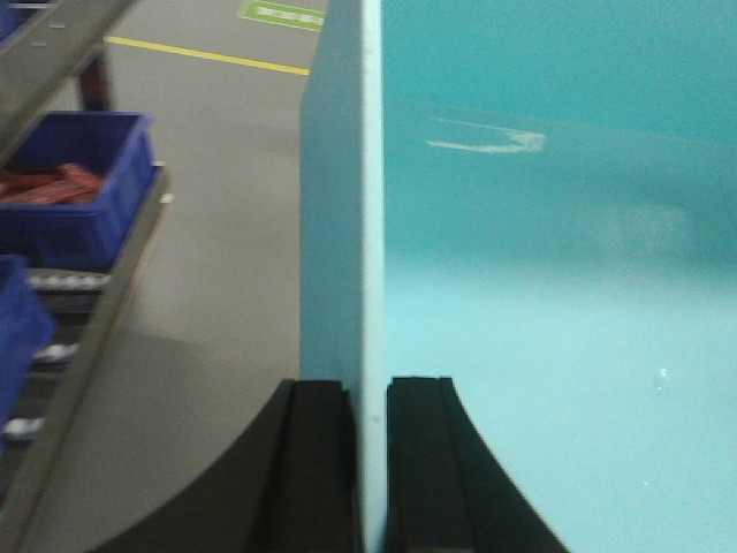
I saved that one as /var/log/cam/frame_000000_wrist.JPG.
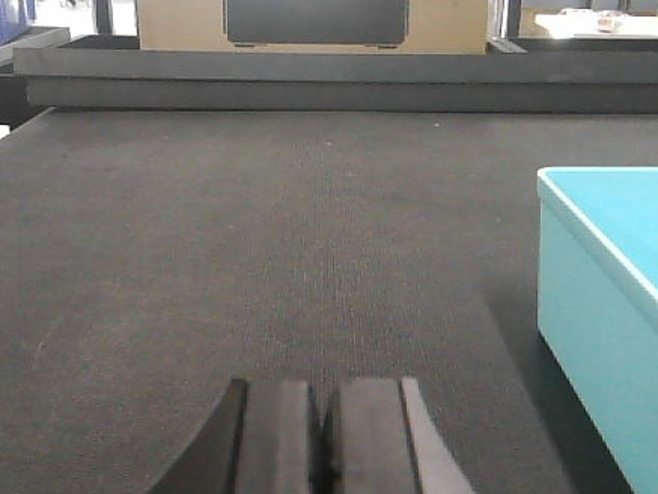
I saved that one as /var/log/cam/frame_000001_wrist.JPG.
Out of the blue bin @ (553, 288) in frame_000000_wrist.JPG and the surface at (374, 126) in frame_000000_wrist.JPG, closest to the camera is the surface at (374, 126) in frame_000000_wrist.JPG.
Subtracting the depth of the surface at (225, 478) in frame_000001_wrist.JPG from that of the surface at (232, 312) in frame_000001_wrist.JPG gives 0.393 meters.
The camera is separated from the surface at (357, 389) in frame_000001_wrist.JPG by 0.101 meters.
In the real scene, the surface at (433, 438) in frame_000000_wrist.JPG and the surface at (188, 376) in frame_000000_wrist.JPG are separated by 1.356 meters, point to point.
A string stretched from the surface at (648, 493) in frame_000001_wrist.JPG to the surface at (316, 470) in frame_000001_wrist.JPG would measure 0.274 meters.
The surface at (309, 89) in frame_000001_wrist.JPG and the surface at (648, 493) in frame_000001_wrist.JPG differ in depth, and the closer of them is the surface at (648, 493) in frame_000001_wrist.JPG.
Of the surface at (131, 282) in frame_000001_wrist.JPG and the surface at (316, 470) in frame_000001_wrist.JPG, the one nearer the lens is the surface at (316, 470) in frame_000001_wrist.JPG.
